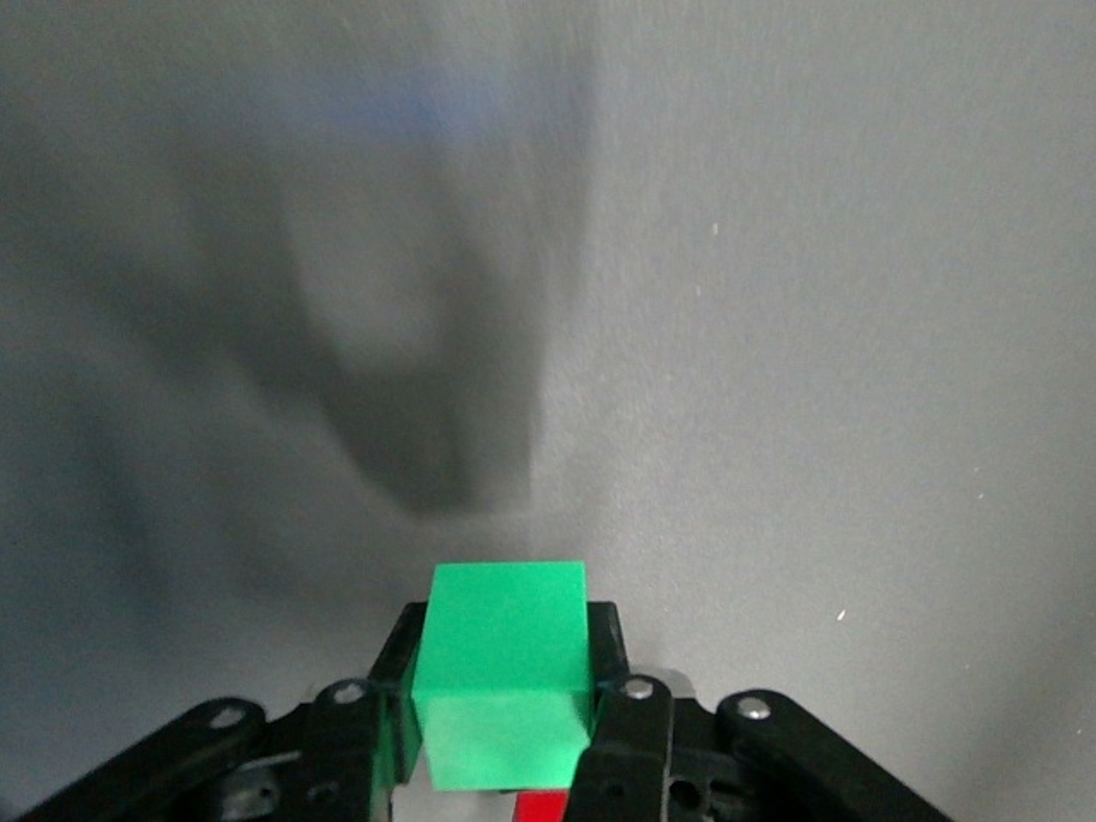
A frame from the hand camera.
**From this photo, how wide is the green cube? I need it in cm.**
It's about 3.3 cm across.

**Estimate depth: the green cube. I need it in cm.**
Roughly 12.1 cm.

